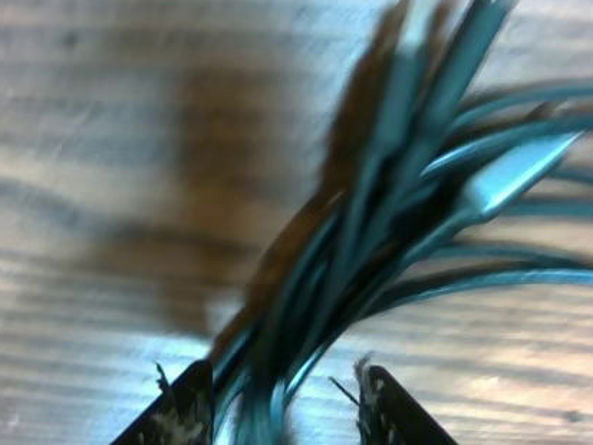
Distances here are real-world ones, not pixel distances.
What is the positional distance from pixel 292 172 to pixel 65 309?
5.9 centimetres

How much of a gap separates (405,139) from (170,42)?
0.169ft

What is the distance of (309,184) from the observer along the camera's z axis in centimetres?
10.1

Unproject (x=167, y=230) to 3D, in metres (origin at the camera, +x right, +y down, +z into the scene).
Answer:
(-0.028, 0.002, 0.101)

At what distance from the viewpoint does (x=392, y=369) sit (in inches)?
4.54

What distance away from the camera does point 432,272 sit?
0.11m

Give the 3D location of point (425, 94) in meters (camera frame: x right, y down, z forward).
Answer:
(0.027, -0.027, 0.097)

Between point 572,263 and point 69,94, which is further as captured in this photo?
point 572,263

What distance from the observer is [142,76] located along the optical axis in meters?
0.09

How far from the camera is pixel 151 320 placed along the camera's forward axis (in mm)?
106

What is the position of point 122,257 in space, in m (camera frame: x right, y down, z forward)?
(-0.038, 0.008, 0.102)

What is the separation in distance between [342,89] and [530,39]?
0.04 m

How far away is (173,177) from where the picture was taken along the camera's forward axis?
3.87 inches

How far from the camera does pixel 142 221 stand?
100 mm

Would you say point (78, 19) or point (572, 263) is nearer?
point (78, 19)

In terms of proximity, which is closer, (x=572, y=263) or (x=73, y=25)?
(x=73, y=25)

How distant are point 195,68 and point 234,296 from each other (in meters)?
0.05

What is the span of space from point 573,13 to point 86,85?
0.10 meters

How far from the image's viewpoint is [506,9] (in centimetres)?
9.6

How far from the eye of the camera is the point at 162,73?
0.09 m

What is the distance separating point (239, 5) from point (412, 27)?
3.5 centimetres
